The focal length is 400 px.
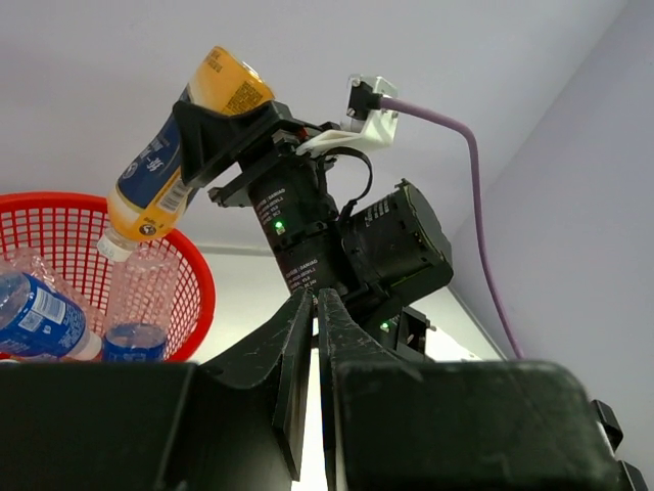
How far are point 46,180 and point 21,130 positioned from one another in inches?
3.29

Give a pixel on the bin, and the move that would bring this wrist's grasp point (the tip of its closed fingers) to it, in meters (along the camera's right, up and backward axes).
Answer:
(195, 276), offset (-0.137, -0.011, -0.276)

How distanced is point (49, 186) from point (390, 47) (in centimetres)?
59.3

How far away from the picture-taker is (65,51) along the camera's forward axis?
19.89 inches

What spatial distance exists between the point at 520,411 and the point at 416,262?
229 mm

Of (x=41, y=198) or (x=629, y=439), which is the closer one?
(x=41, y=198)

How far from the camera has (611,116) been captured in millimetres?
785

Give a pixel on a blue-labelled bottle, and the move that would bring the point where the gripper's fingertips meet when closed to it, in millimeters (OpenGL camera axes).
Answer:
(41, 312), offset (-236, -35, -181)

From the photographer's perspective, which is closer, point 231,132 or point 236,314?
point 231,132

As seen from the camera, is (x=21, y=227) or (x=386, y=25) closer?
(x=21, y=227)

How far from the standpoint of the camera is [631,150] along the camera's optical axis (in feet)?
2.480

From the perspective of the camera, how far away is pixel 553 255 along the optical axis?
870 millimetres

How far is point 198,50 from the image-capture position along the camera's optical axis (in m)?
0.562

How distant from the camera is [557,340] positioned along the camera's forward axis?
0.856 metres

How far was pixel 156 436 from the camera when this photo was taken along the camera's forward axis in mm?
31

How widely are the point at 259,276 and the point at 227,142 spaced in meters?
0.513

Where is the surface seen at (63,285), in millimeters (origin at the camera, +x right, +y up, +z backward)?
(-270, -35, -401)

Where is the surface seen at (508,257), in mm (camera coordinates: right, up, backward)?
(431, -14, -962)

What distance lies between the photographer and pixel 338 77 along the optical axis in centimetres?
67.0
